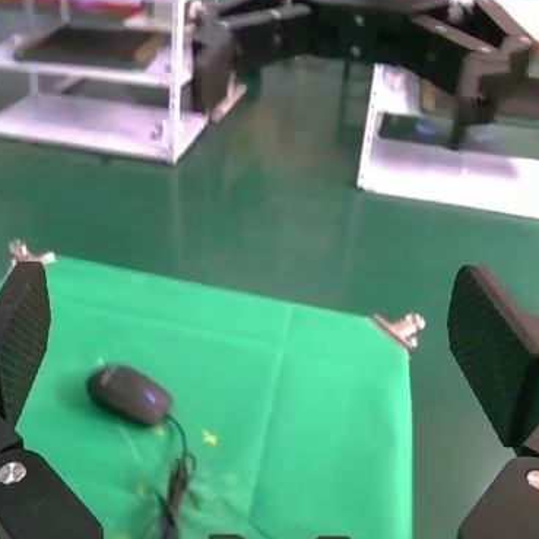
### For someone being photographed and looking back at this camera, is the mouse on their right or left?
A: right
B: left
A

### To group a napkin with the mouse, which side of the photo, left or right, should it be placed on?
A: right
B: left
B

